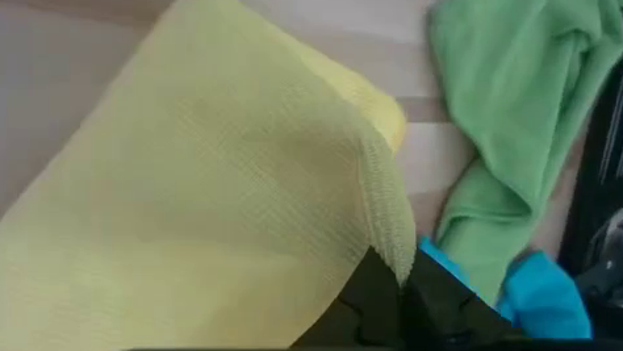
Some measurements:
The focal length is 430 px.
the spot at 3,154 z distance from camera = 136 millimetres
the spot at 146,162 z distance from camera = 149 millimetres
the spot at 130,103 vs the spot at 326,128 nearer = the spot at 326,128
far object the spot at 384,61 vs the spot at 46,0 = the spot at 384,61
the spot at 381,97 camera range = 215 millimetres
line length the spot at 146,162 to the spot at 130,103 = 20 millimetres
